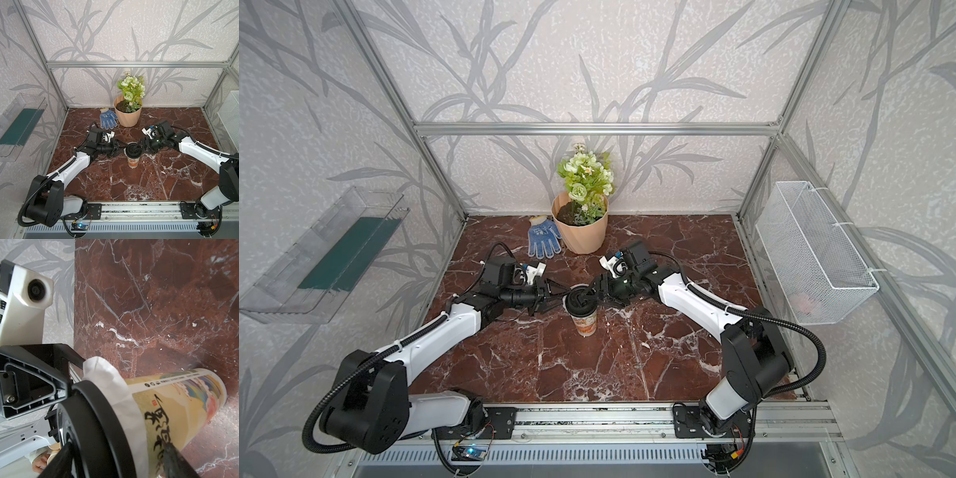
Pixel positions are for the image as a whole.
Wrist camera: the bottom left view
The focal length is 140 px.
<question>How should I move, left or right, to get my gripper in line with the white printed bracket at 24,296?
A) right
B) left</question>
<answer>B</answer>
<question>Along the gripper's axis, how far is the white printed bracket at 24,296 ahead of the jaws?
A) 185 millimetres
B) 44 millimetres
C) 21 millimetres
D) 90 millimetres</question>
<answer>D</answer>
